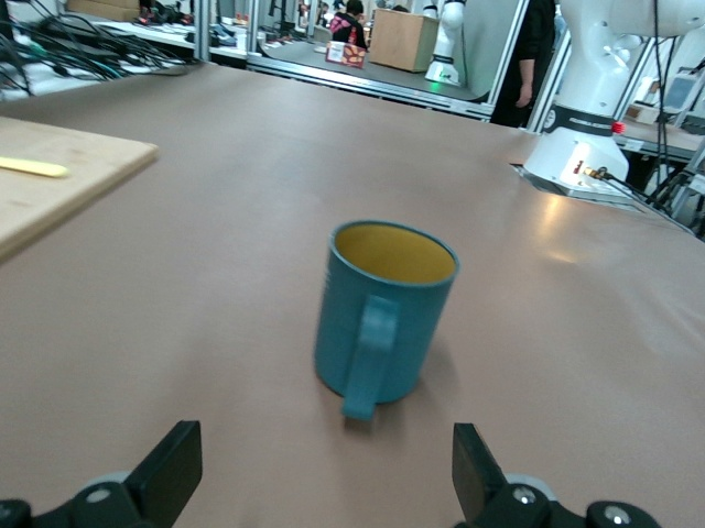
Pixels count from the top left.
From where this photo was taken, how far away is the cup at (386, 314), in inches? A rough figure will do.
9
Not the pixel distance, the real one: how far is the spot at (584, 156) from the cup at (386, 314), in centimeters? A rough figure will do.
78
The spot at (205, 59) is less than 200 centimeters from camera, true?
yes
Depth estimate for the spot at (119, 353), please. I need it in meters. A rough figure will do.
0.27
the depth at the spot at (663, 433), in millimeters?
301
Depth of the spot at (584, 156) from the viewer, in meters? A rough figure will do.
0.83
